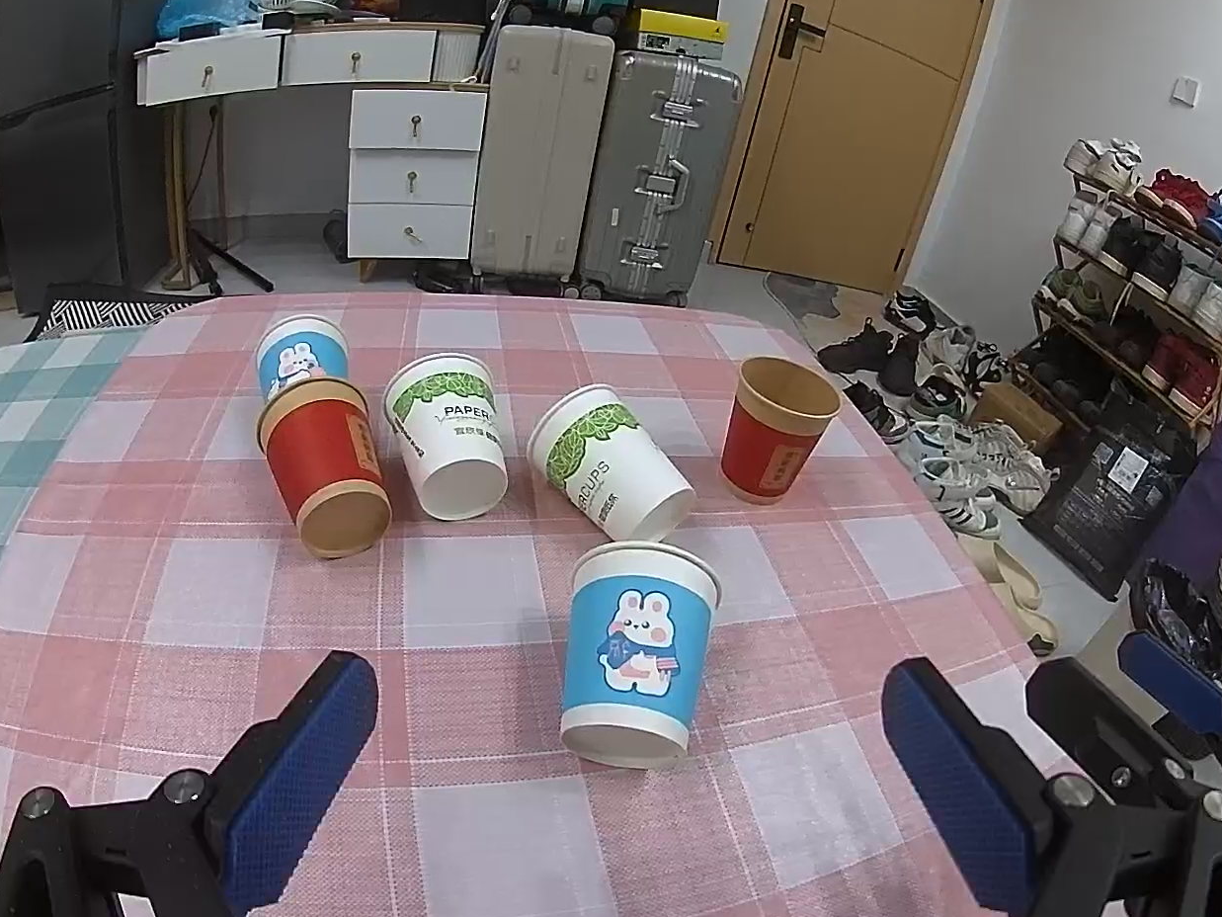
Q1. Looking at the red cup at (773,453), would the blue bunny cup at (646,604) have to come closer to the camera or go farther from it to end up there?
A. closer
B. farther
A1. B.

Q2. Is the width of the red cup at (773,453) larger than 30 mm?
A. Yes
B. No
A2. A.

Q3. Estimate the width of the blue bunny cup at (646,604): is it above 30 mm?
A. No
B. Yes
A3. B.

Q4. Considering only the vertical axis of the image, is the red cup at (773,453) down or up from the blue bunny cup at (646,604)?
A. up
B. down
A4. A.

